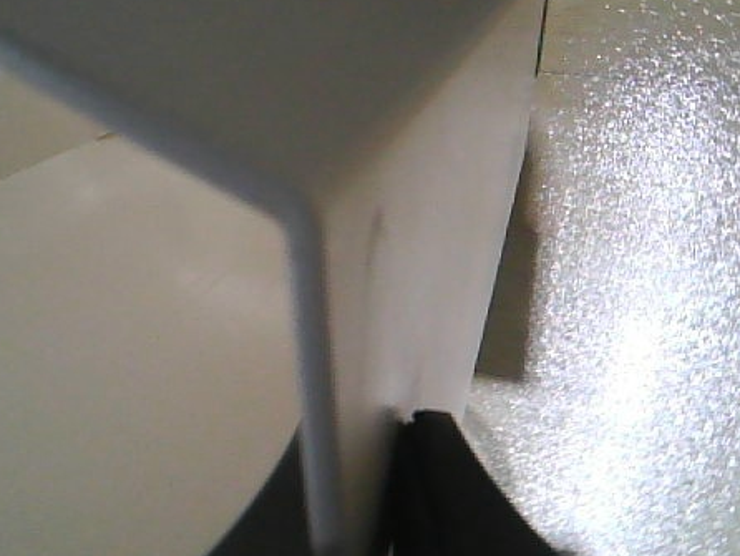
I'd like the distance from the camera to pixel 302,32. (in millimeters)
115mm
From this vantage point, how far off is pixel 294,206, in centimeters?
8.6cm
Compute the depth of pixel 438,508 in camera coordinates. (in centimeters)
7.5cm
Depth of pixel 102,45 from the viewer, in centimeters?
6.5cm
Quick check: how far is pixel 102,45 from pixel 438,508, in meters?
0.049m
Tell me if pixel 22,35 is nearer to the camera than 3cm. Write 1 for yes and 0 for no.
0
